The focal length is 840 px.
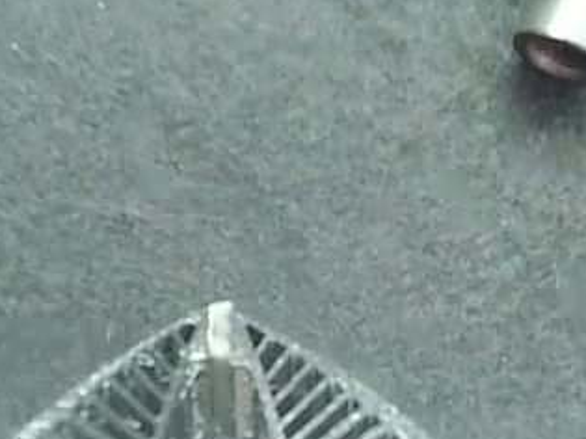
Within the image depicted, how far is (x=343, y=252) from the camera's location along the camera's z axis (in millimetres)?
140

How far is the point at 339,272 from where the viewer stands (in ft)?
0.457

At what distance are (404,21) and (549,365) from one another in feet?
0.204

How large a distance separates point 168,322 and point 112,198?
0.89 inches

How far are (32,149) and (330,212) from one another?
0.165 feet

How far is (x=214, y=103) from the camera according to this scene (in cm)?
14.1

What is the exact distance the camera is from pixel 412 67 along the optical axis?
14.2 centimetres

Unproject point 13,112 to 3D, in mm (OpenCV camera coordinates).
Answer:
(-46, -18, 141)

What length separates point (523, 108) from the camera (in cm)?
14.2

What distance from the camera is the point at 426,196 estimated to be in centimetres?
14.1

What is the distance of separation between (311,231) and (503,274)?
3.2cm

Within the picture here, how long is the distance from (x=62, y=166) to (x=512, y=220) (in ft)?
0.247

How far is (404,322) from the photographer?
13.9cm

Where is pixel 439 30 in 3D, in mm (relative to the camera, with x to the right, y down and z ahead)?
(25, -32, 143)

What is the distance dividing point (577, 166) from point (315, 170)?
4.4 cm

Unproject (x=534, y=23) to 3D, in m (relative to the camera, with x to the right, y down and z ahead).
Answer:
(0.038, -0.030, 0.131)

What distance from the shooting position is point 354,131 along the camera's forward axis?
14.1 centimetres

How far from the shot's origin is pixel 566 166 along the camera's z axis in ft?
0.463
